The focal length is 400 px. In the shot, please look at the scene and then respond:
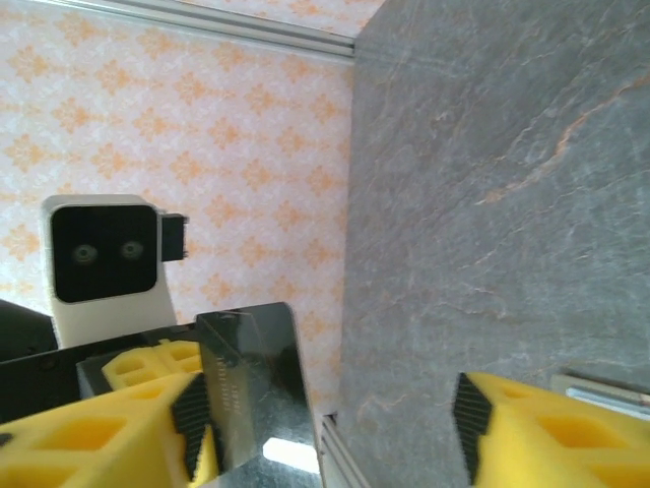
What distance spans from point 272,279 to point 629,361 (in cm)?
58.9

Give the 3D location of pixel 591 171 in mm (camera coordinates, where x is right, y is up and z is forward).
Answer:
(172, 45, 257)

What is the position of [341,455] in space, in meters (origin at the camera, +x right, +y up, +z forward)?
(0.022, -0.370, 0.678)

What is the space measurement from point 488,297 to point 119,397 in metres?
0.326

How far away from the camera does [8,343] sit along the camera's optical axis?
0.201 meters

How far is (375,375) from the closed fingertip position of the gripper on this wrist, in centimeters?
50.0

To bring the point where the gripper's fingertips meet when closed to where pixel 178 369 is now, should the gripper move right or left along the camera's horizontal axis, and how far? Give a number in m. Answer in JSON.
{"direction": "left", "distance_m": 0.055}

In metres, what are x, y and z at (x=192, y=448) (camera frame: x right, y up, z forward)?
(-0.029, -0.045, 0.085)

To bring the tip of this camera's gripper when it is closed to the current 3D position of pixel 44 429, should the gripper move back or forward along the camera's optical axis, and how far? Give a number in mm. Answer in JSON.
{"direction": "back", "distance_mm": 28}

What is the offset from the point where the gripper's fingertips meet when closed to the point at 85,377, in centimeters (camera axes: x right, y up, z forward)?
(-8.4, -1.2, 4.2)

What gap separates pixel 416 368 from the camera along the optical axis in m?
0.457

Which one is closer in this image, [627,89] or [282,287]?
[627,89]

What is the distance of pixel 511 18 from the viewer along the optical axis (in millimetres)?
332

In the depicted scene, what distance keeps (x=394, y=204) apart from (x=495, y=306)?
0.732ft

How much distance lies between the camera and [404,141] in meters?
0.510

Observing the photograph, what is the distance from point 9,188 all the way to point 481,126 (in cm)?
70.0

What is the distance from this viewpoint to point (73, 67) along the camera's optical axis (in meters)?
0.650

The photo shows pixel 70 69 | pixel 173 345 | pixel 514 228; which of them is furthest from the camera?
pixel 70 69

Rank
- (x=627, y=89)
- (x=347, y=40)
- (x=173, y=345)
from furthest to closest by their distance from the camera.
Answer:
(x=347, y=40)
(x=627, y=89)
(x=173, y=345)

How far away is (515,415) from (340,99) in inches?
30.55

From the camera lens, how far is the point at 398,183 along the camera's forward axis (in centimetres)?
52.1

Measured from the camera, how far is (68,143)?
650 mm

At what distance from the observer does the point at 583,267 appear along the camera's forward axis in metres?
0.260

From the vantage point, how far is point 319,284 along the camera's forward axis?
771 millimetres

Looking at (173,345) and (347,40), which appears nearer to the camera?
(173,345)

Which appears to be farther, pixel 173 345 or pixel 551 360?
pixel 551 360

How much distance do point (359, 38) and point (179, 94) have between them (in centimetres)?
32.9
